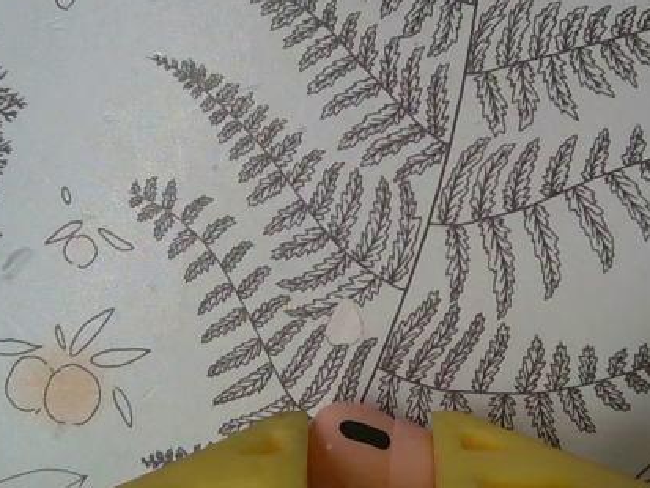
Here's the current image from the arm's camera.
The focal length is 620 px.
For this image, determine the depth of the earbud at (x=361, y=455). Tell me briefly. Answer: The distance between the lens and the earbud at (x=361, y=455) is 9.0 centimetres.
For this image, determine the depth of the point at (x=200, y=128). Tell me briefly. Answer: The distance between the lens and the point at (x=200, y=128) is 10.4 centimetres.
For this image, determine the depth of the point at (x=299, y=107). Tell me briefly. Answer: The distance between the lens and the point at (x=299, y=107) is 10.1 centimetres.
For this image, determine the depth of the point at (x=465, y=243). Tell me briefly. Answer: The distance between the lens and the point at (x=465, y=243) is 9.7 centimetres.
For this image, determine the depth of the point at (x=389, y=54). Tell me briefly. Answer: The distance between the lens and the point at (x=389, y=54) is 9.9 centimetres.
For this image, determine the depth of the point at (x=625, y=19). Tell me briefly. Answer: The distance between the lens and the point at (x=625, y=19) is 9.3 centimetres.
